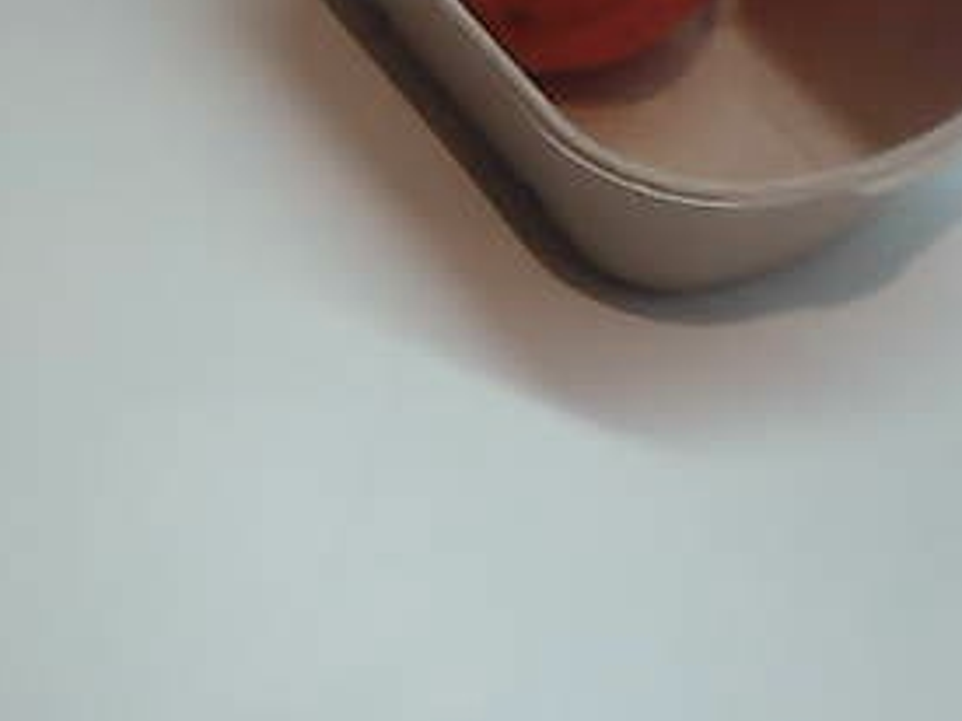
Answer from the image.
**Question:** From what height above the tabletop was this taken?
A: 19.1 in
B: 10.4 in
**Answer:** B: 10.4 in

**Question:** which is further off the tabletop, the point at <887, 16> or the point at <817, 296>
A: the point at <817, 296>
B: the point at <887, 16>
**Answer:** B: the point at <887, 16>

